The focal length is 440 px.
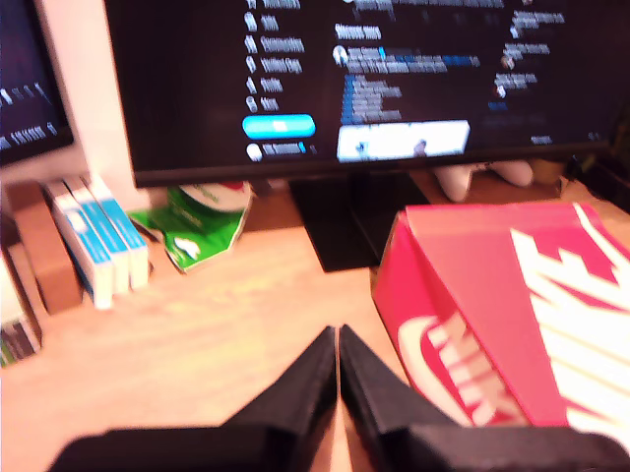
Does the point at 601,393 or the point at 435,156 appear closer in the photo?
the point at 601,393

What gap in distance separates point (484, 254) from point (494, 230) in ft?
0.13

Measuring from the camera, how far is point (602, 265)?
1.314ft

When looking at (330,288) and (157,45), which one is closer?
(157,45)

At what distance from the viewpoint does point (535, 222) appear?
435 mm

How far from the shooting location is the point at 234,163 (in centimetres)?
43.2

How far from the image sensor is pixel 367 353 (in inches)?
4.36

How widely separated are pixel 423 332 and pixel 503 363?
0.09 metres

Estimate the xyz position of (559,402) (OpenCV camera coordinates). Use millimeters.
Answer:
(147, 100, 282)

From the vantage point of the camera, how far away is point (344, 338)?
0.12 m

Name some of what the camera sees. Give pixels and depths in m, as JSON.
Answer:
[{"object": "shoebox", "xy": [512, 315], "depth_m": 0.336}, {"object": "green packet", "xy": [202, 221], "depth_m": 0.535}, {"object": "monitor stand", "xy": [345, 211], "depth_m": 0.601}]

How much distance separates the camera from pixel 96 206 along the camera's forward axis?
493 millimetres

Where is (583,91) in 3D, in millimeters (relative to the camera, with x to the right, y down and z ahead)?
(282, -169, 491)

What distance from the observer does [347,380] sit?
4.14 inches

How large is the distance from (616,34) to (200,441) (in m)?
0.56

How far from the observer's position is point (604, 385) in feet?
0.97

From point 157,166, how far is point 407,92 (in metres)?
0.24
